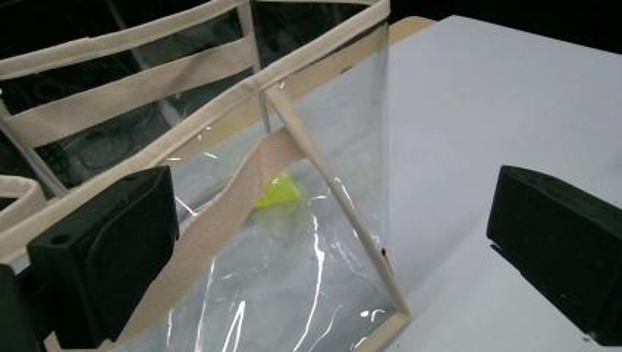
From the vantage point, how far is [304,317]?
0.269 m

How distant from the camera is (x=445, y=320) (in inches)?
9.98

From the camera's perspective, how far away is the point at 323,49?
0.188 metres

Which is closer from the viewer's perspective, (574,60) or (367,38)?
(367,38)

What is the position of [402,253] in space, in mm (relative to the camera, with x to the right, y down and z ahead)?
(85, 72, 297)

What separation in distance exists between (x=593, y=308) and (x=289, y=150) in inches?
6.27

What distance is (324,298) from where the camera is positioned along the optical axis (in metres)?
0.278

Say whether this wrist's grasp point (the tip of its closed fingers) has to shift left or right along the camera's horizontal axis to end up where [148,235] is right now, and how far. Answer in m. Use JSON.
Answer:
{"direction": "left", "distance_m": 0.048}

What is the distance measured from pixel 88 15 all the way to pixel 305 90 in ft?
5.435

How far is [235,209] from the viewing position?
17.2 centimetres

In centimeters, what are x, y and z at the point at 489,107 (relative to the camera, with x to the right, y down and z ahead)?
(23.6, -9.1, 42.0)

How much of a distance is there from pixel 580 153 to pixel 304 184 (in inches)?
12.16

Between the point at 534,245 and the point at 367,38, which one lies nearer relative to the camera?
the point at 534,245

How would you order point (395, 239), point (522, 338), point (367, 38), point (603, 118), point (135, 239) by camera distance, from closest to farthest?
point (135, 239) < point (367, 38) < point (522, 338) < point (395, 239) < point (603, 118)

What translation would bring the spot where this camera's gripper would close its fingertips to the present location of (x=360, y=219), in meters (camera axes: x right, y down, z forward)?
(0.023, 0.021, 0.097)

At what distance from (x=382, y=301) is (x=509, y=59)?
0.438 m

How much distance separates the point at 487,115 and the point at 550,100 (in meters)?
0.088

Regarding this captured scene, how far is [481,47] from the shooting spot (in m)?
0.523

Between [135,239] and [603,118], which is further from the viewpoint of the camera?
[603,118]

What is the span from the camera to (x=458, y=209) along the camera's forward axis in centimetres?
32.2

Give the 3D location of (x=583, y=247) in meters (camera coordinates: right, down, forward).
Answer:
(0.057, 0.015, 0.066)

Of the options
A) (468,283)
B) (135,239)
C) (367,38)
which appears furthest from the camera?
(468,283)

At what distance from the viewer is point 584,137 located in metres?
0.366

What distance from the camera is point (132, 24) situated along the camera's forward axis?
1.380 metres

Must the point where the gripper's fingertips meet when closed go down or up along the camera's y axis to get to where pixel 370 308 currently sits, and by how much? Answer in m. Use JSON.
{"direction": "down", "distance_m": 0.104}

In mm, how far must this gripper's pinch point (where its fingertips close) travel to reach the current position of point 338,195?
90

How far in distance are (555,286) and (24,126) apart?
11.56 inches
